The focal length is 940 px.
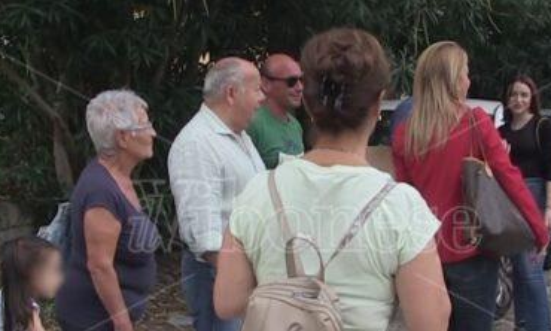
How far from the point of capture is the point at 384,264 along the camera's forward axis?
2128mm

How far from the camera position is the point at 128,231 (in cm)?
363

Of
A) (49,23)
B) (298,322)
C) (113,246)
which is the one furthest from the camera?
(49,23)

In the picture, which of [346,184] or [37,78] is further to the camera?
[37,78]

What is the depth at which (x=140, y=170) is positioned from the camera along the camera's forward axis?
738 centimetres

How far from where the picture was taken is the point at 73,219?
3667 mm

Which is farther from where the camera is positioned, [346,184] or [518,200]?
[518,200]

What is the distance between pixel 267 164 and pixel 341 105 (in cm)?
240

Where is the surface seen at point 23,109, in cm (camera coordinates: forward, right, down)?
(735, -194, -42)

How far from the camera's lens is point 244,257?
89.6 inches

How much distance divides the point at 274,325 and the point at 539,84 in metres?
13.3

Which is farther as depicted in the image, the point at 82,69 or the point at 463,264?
the point at 82,69

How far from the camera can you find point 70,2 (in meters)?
6.41

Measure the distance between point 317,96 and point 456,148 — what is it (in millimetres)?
1884

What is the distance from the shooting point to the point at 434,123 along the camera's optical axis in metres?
3.97

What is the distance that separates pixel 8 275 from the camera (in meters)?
3.34

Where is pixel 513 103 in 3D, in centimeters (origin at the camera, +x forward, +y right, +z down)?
(605, 153, -40)

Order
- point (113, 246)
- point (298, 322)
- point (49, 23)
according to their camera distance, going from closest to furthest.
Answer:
point (298, 322), point (113, 246), point (49, 23)

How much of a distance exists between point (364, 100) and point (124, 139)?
160 centimetres

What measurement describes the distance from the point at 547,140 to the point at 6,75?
4.00 metres

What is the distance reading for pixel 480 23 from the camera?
9678 millimetres

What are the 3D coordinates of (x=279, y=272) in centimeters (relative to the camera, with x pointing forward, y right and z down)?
(221, 1, 25)

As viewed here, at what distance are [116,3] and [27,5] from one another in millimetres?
593
